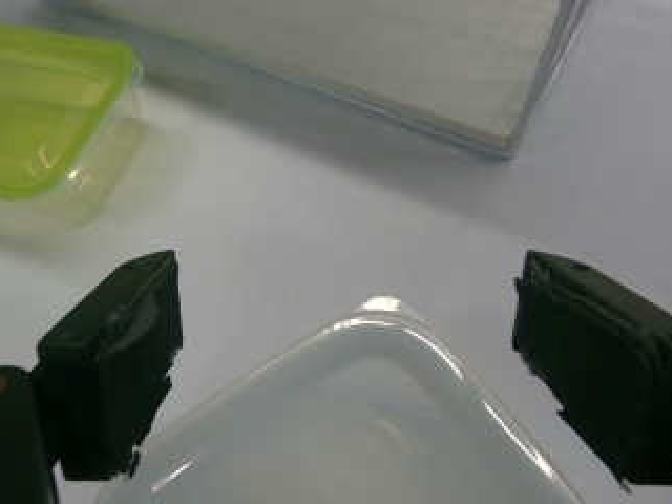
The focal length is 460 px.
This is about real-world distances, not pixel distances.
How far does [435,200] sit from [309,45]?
5.23 inches

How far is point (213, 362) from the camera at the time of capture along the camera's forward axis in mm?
213

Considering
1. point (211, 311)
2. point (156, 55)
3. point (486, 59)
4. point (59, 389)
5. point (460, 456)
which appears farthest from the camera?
point (156, 55)

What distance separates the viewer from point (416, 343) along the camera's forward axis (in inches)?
8.23

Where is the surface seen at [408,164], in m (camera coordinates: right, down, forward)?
(0.039, -0.048, 0.254)

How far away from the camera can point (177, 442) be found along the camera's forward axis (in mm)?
197

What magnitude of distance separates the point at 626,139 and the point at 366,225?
0.15 m

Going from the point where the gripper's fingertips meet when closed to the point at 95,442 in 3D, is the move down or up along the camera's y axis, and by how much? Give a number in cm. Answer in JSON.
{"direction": "down", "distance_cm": 2.2}

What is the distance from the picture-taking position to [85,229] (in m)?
0.25

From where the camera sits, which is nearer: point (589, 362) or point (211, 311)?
point (589, 362)

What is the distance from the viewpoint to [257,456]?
192 millimetres

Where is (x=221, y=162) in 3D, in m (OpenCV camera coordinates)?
(-0.068, -0.053, 0.266)

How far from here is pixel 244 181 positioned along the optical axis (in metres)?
0.26

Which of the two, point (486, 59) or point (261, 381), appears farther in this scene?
point (486, 59)

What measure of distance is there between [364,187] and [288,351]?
97mm

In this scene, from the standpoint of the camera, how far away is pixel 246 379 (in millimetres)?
207

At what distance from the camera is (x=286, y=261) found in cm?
23.3

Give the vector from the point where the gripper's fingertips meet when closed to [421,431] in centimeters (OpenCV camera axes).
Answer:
(3.3, 6.8, 7.9)

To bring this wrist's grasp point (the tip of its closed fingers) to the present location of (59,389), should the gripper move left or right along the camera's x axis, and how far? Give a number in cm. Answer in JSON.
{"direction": "left", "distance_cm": 4.1}

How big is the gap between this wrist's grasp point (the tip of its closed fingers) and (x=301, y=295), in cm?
11.4

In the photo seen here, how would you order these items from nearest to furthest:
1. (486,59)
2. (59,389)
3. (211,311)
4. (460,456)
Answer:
1. (59,389)
2. (460,456)
3. (211,311)
4. (486,59)

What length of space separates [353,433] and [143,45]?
0.30 m

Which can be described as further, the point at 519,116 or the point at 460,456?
the point at 519,116

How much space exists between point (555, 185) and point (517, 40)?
9.4cm

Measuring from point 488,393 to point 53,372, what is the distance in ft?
0.57

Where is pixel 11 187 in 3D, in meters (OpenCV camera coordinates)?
(-0.157, -0.031, 0.210)

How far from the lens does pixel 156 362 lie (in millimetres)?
81
